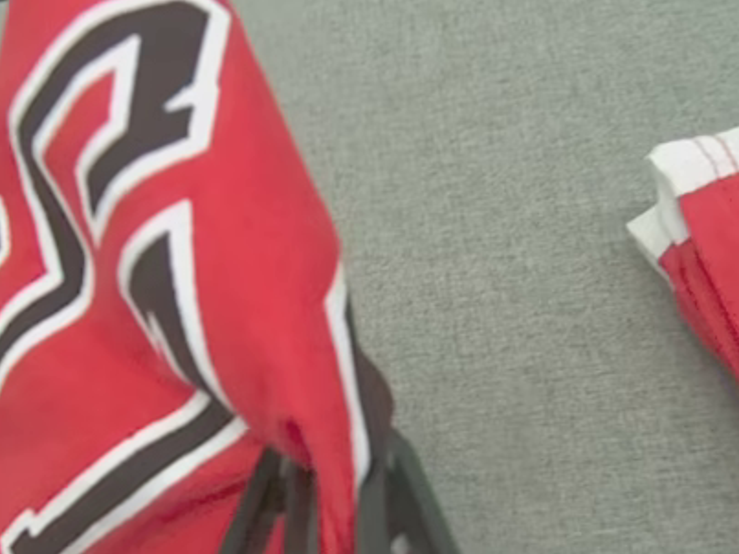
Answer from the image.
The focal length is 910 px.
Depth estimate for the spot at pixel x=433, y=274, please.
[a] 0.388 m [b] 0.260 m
b
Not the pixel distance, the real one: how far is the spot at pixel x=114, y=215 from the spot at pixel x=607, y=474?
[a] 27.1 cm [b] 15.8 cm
b
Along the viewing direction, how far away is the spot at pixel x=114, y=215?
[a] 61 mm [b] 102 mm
b
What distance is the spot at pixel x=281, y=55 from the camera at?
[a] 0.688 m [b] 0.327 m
b
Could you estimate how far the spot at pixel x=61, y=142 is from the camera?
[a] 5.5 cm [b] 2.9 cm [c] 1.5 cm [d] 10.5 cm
d
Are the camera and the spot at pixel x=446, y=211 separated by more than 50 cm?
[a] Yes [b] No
b
